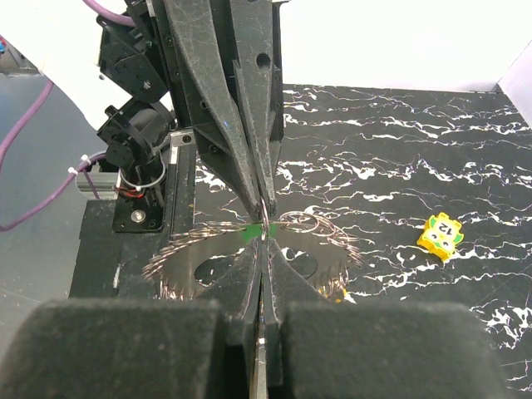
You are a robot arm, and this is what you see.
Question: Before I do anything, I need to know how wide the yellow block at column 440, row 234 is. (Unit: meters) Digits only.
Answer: 0.053

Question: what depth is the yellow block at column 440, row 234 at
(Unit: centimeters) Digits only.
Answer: 49.4

